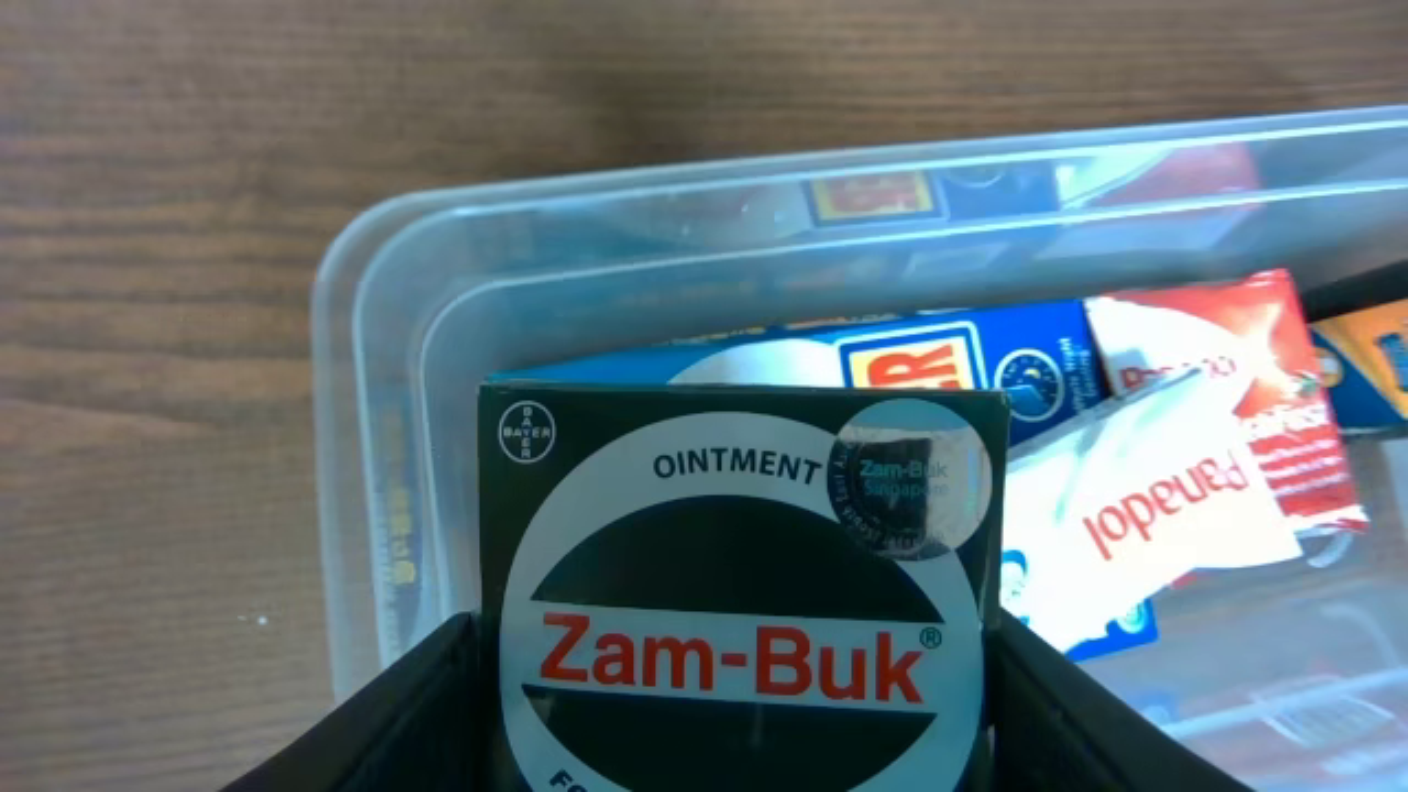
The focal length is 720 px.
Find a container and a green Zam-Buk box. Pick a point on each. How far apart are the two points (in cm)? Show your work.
Container: at (555, 289), depth ≈ 17.7 cm
Green Zam-Buk box: at (740, 540), depth ≈ 8.0 cm
Difference in the image plane ≈ 6.0 cm
Depth difference = 17.7 - 8.0 = 9.7 cm
Distance = √(difference in the image plane² + depth difference²) = √(6.0² + 9.7²) = 11.4 cm
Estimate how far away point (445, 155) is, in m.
0.224
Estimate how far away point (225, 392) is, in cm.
20.3
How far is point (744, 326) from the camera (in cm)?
22.0
